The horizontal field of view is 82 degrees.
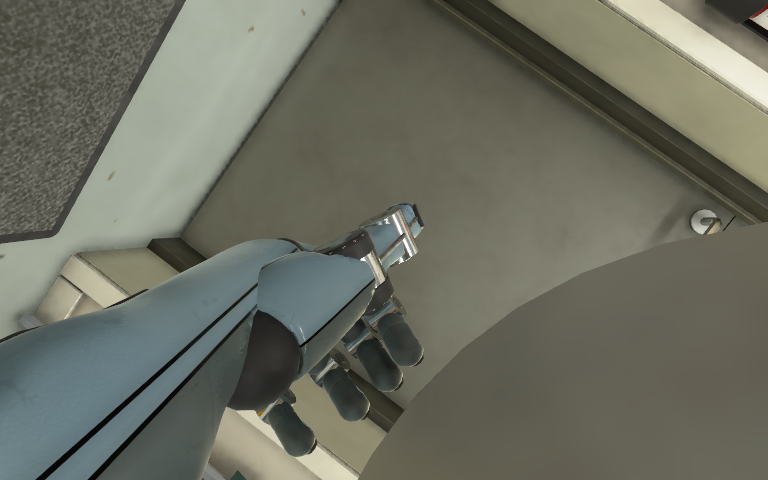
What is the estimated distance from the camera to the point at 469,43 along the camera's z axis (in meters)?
1.064

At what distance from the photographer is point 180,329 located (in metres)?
0.079

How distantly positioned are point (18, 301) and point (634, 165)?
130.5 centimetres

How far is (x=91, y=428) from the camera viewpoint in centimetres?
5.6

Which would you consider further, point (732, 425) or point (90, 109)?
point (90, 109)

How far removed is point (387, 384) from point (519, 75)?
3.324 ft

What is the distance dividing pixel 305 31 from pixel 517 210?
0.668 metres

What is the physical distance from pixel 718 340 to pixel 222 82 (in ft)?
3.143

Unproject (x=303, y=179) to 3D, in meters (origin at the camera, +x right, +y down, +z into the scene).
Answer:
(-0.204, -0.153, 1.114)

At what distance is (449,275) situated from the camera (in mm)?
1086

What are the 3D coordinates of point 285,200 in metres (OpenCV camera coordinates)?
(-0.250, -0.100, 1.120)

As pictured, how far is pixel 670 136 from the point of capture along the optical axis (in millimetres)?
936

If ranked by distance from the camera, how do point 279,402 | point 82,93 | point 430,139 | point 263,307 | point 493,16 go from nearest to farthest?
1. point 263,307
2. point 279,402
3. point 82,93
4. point 493,16
5. point 430,139

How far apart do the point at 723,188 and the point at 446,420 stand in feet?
3.582

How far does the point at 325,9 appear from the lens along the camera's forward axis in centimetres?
107.4

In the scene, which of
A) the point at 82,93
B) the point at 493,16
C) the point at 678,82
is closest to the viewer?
the point at 82,93

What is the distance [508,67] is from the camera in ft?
3.467

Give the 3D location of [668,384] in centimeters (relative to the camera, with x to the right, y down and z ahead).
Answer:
(7.7, 3.9, 11.9)

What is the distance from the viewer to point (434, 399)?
178 mm

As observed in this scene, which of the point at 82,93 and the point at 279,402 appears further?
the point at 82,93

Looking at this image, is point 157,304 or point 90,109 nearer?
point 157,304

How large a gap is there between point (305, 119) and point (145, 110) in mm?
413

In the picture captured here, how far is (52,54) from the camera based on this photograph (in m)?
0.554
